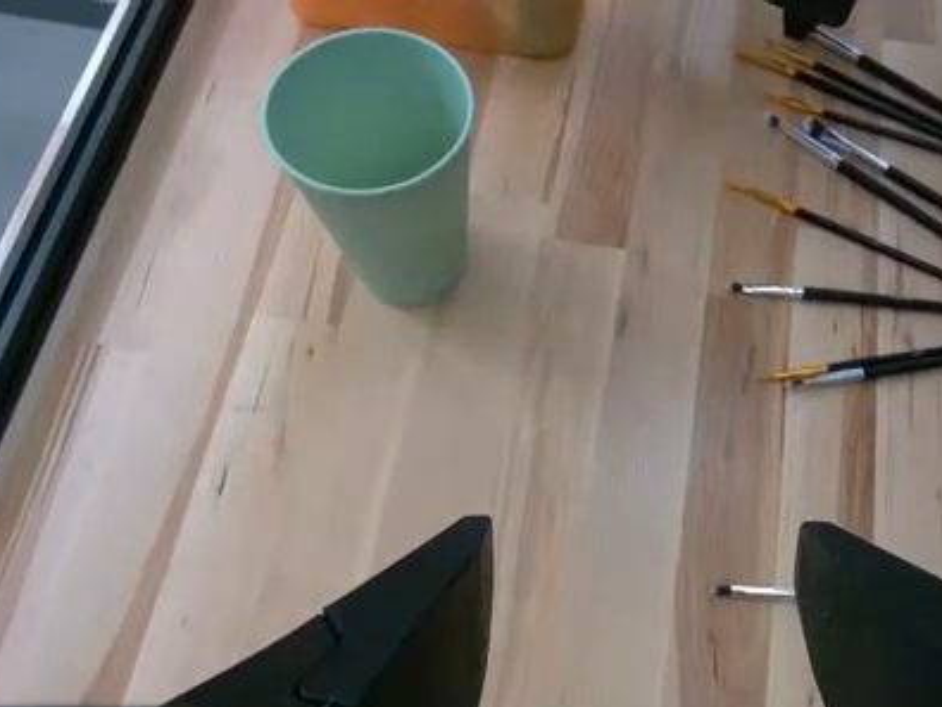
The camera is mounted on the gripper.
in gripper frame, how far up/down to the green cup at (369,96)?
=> Up by 0.080 m.
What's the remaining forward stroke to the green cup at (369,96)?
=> 0.267 m.
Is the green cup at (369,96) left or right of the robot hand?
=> Left.
